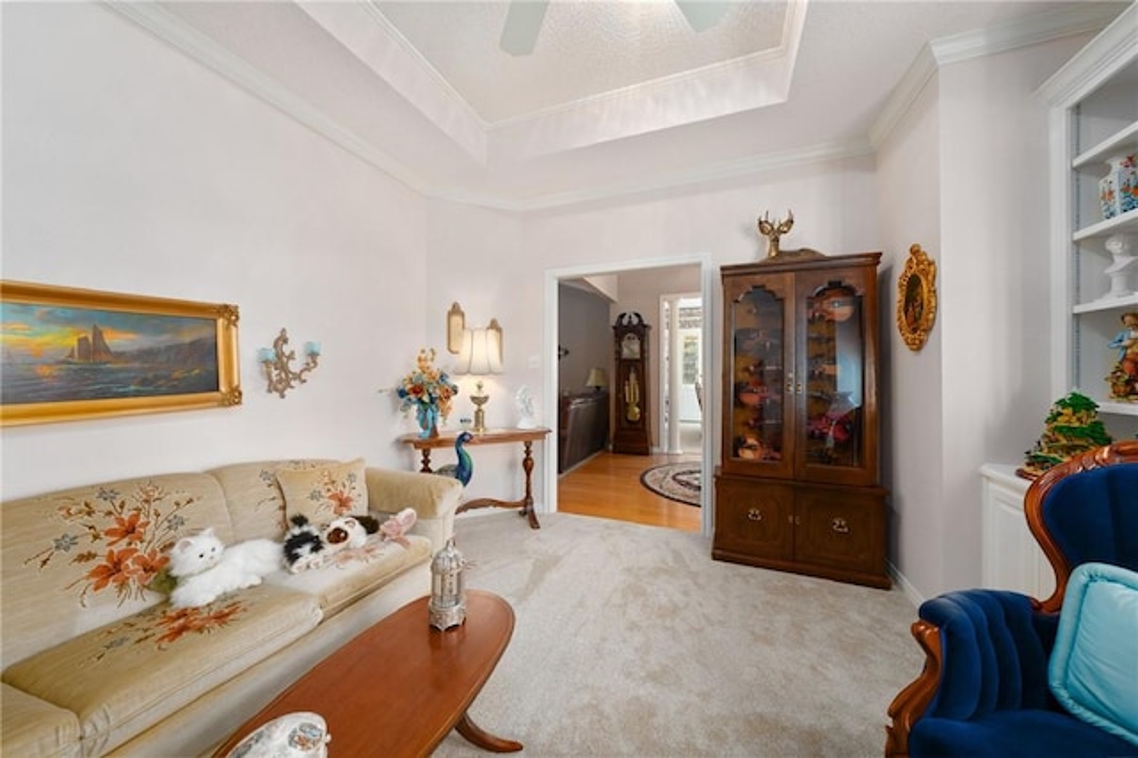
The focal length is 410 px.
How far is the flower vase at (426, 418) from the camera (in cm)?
316.4
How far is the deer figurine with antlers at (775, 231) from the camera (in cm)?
287.1
